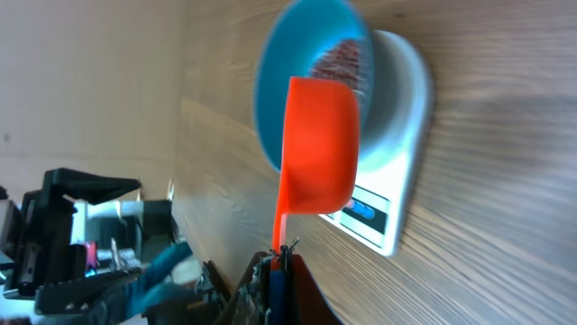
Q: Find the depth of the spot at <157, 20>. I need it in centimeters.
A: 86.6 cm
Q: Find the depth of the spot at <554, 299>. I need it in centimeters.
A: 20.0 cm
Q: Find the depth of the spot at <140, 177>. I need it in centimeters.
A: 98.5 cm
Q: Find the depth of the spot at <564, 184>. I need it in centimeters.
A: 19.6 cm
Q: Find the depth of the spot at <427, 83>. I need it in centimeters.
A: 26.0 cm
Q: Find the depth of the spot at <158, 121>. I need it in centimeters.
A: 96.2 cm
